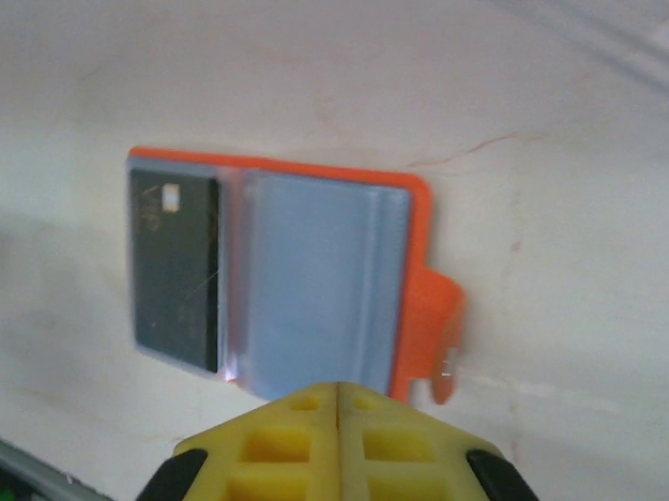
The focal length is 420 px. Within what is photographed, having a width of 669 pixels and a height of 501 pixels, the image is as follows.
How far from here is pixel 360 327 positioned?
0.16 m

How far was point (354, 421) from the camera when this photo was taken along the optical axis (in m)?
0.07

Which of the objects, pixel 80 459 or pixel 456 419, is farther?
pixel 80 459

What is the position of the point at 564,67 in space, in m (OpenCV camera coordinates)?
(0.067, -0.053, 0.122)

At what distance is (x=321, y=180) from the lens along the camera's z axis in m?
0.16

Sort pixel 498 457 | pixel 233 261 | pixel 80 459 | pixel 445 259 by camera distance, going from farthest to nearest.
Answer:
pixel 80 459 → pixel 233 261 → pixel 445 259 → pixel 498 457

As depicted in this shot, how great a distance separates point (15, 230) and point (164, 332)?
0.446 feet

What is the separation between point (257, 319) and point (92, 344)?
0.13m

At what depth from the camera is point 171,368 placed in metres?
0.21

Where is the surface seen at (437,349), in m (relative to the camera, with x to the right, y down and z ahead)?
(0.037, 0.036, 0.152)

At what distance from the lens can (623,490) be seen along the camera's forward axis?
0.14 m

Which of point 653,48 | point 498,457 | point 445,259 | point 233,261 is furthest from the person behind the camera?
point 233,261

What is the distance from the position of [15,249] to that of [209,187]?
0.17m

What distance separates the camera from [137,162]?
7.47 inches

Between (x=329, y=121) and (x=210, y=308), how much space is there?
3.65 inches

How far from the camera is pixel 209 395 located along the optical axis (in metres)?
0.21

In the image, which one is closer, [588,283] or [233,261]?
[588,283]

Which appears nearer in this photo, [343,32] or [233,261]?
[343,32]

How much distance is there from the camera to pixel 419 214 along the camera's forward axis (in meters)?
0.14

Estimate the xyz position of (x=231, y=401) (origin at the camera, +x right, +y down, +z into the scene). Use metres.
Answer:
(-0.050, 0.074, 0.203)

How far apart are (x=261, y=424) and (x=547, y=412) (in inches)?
4.41

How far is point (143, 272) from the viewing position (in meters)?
0.20

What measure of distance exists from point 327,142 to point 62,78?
0.499ft
